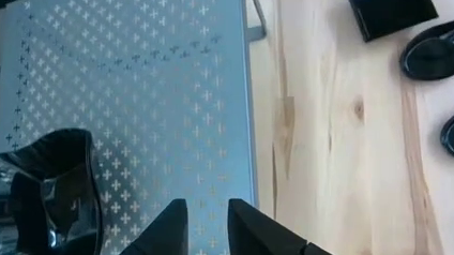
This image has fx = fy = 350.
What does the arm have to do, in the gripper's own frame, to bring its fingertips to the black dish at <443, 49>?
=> 223 mm to the right; 38 mm up; 225 mm forward
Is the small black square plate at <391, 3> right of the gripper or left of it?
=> right
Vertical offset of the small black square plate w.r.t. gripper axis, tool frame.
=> 78 mm up
